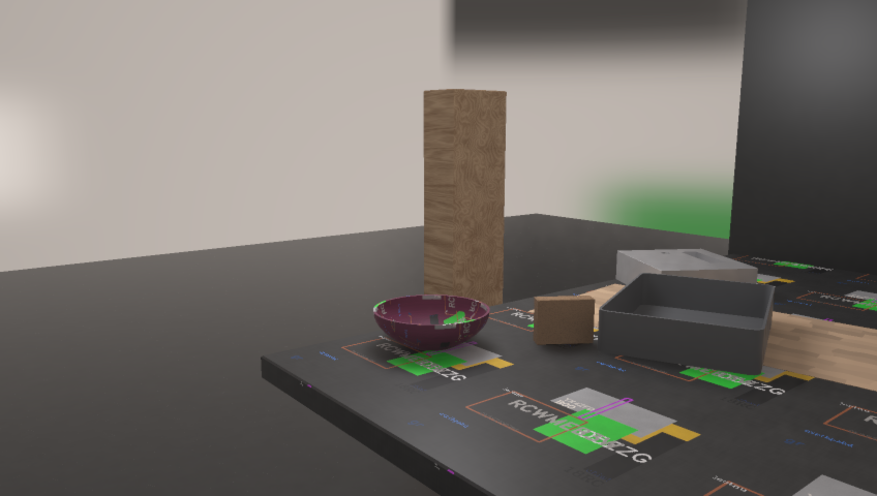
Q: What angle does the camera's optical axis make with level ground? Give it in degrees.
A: 10
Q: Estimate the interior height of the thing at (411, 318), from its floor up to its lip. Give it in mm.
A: 41
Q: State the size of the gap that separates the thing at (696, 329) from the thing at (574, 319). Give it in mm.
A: 11
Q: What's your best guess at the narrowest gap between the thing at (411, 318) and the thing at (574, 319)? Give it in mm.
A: 58
